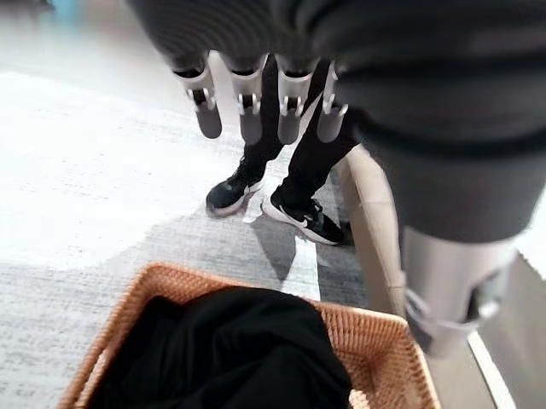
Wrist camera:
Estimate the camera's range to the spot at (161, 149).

78.1 centimetres.

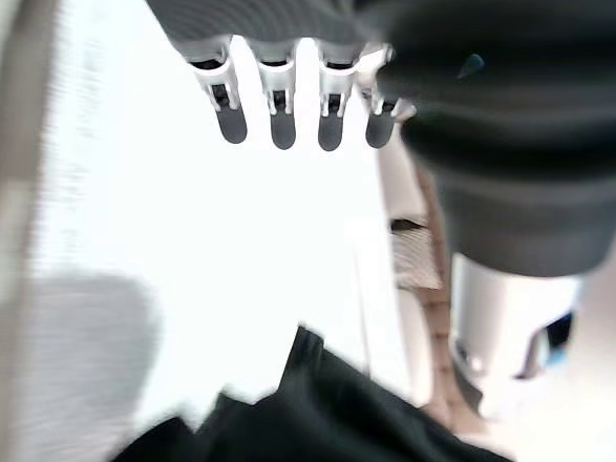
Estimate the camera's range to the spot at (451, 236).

9.0 centimetres.

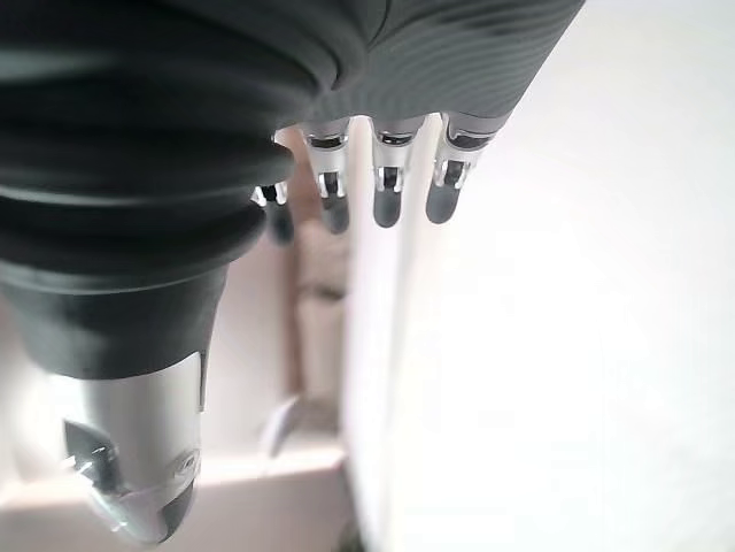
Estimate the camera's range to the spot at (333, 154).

15.8 centimetres.

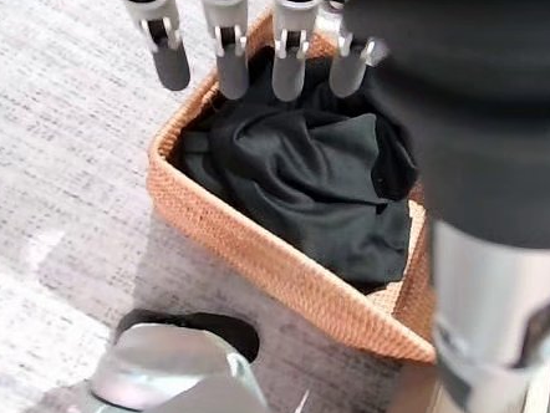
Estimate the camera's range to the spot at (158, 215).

53.4 centimetres.

